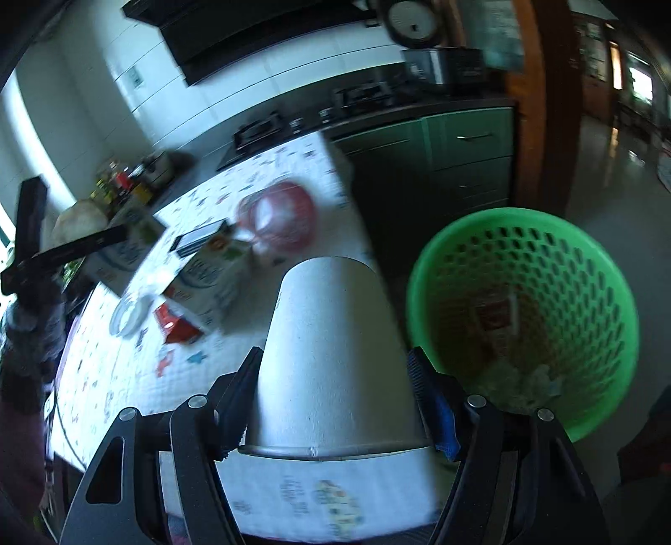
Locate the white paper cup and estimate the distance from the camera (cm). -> x=331, y=361, 8.0 cm
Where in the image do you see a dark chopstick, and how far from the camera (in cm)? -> This image doesn't seem to have a dark chopstick in it.
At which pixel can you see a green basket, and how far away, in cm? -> x=524, y=227, 25.9 cm
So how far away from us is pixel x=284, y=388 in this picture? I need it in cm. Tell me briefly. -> 7.6 cm.
